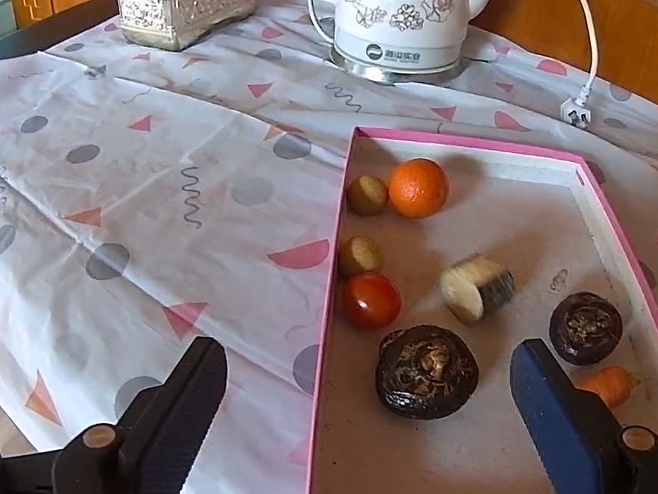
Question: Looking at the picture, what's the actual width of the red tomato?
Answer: About 3 centimetres, judging by the image.

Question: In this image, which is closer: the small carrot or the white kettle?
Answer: Going with the small carrot.

